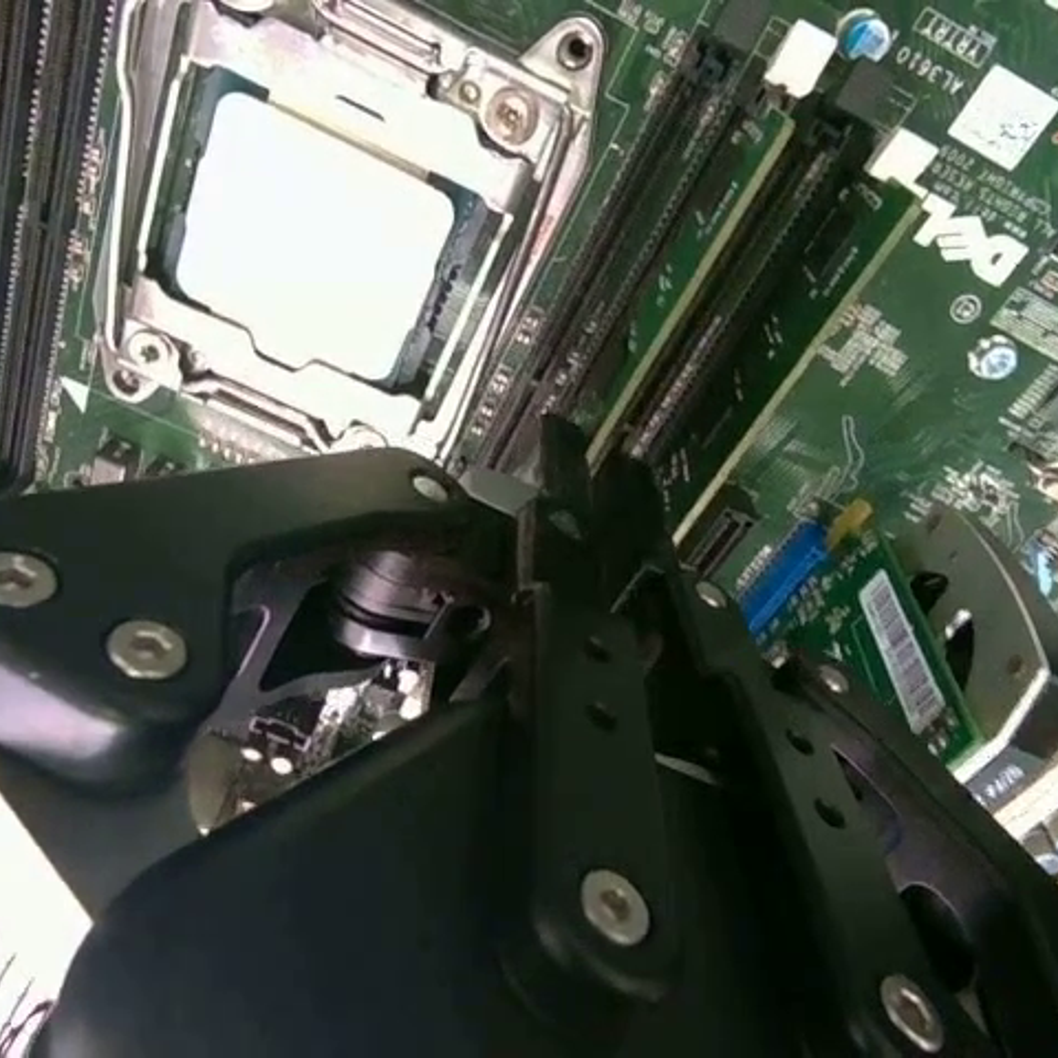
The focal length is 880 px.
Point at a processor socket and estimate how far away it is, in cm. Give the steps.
Position in the image: (349, 186)
Opposite edges: (113, 213), (551, 238)
Apparent size = sqrt((551 - 113)**2 + (238 - 213)**2) = 439 px
Actual size ~ 8.0 cm
Distance = focal length * actual size / apparent size = 880 * 8.0 / 439 = 16.0 cm
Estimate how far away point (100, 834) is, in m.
0.07
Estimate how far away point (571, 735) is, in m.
0.08
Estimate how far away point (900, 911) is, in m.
0.08
